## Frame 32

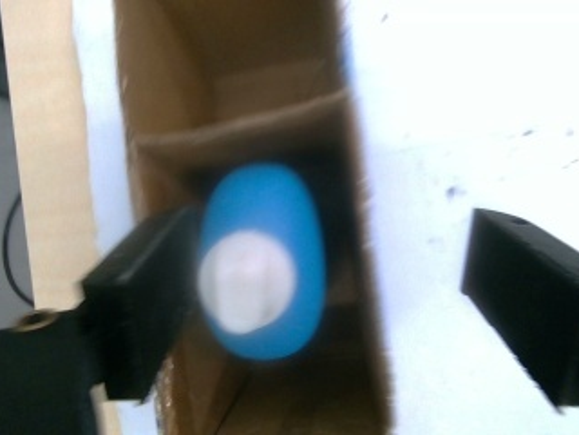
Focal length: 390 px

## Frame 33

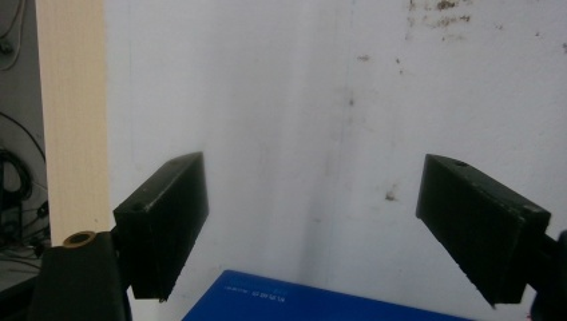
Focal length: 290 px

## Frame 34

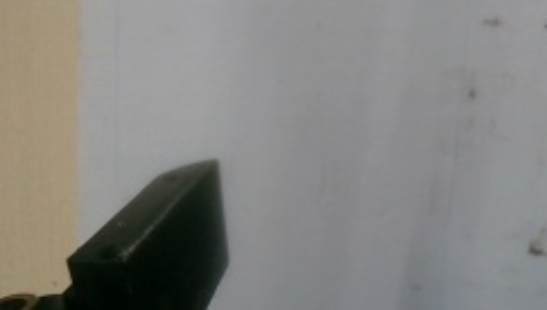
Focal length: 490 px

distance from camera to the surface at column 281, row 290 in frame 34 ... 25.3 centimetres
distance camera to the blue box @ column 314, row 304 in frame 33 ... 21.9 centimetres
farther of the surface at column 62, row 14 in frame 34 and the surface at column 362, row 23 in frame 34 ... The surface at column 62, row 14 in frame 34
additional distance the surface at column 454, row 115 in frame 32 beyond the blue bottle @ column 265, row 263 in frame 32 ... 18.6 centimetres
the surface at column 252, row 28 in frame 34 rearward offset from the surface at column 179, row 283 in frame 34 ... 16.3 centimetres
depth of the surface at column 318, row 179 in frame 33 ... 22.6 centimetres
